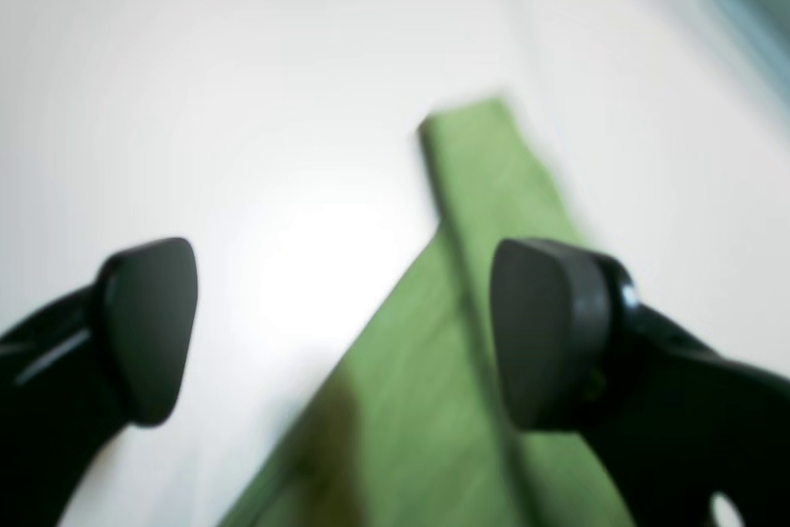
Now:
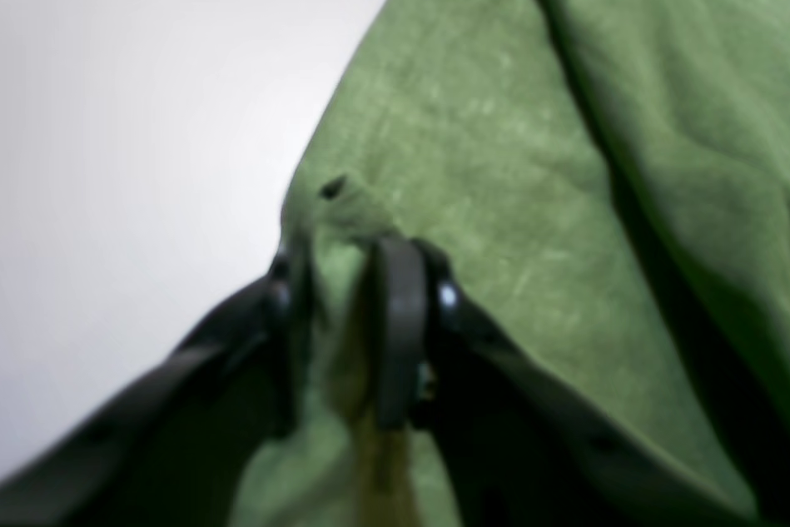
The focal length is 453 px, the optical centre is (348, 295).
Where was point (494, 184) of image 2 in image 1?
[412, 456]
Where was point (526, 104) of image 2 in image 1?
[443, 394]
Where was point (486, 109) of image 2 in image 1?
[414, 397]
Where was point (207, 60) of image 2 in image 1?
[223, 344]
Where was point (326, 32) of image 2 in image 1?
[311, 329]
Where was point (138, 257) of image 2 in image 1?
[145, 499]
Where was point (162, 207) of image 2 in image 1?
[170, 459]
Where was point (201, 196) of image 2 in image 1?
[200, 451]
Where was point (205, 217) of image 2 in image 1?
[200, 469]
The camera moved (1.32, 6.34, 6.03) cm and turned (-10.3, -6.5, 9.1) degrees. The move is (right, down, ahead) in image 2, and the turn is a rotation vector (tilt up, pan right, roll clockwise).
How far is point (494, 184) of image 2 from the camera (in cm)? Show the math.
In image 1: (412, 456)
Lens distortion: small
Without the rotation = (412, 456) rotated by (10.3, 6.5, -9.1) degrees = (479, 356)
Parallax in y = 356 − 184 = 172 px
Pixels from centre = 356 − 295 = 61 px
Depth = (focal length × move down − pixels from centre × move ahead) / parallax = (453 × 6.34 − 61 × 6.03) / 172 = (2872.02 − 367.83) / 172 = 2504.19 / 172 = 14.6 cm
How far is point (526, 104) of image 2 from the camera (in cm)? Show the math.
In image 1: (443, 394)
Lens distortion: small
Without the rotation = (443, 394) rotated by (10.3, 6.5, -9.1) degrees = (504, 293)
Parallax in y = 293 − 104 = 189 px
Pixels from centre = 293 − 295 = -2 px
Depth = (focal length × move down − pixels from centre × move ahead) / parallax = (453 × 6.34 − (-2) × 6.03) / 189 = (2872.02 − (-12.06)) / 189 = 2884.08 / 189 = 15.3 cm
